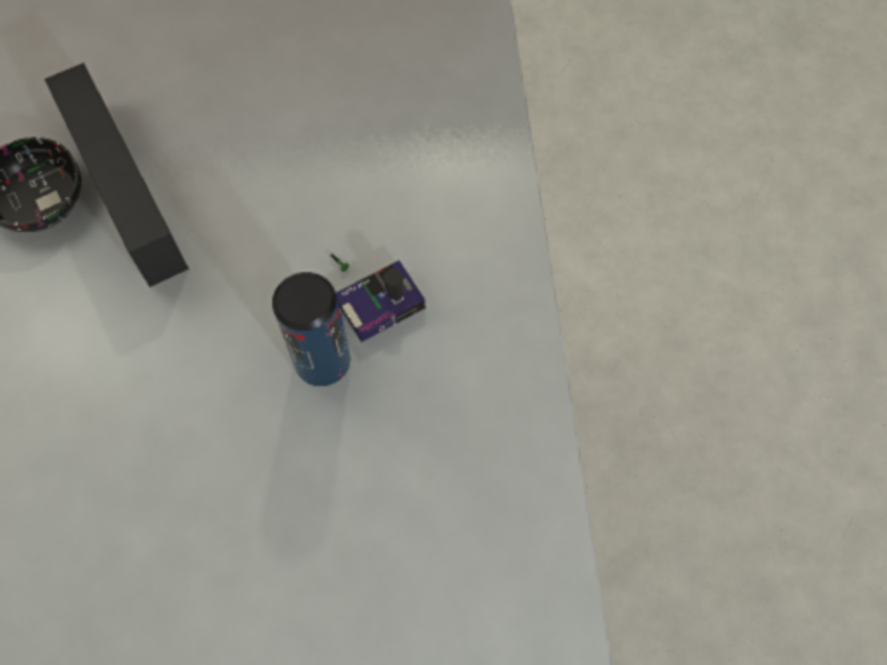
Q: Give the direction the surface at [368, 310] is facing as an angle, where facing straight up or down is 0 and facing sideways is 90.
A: 0°
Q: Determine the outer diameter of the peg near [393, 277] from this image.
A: 1.8 centimetres
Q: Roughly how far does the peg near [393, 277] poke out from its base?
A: 2.9 centimetres
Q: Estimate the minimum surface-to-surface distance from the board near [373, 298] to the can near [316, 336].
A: 1.4 centimetres
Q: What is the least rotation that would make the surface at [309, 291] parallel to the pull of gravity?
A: 90°
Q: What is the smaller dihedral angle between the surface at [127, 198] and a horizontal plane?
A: 0°
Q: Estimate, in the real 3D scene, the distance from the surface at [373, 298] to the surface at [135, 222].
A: 22.7 centimetres
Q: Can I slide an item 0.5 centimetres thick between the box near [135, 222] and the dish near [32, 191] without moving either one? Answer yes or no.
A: Yes
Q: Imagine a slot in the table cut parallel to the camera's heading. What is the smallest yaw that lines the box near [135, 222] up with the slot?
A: 29°
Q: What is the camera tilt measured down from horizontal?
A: 66°
